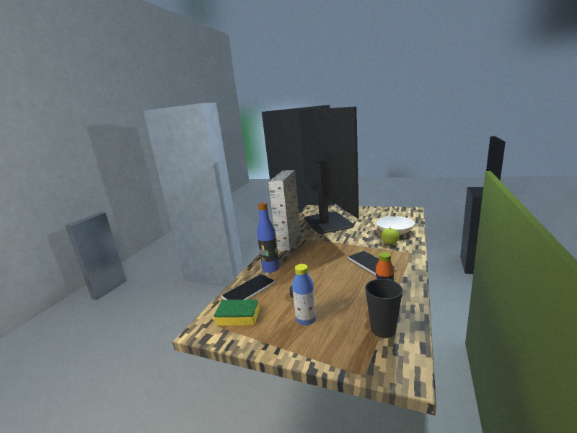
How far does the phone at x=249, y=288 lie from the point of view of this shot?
0.93 m
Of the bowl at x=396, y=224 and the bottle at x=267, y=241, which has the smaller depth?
the bottle
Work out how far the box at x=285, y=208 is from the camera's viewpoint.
1.11 m
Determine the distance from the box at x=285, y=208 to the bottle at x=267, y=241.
0.17 m
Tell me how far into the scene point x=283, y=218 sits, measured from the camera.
1.12 m
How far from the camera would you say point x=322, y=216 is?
1.36 m
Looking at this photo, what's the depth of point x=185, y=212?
2.30 m
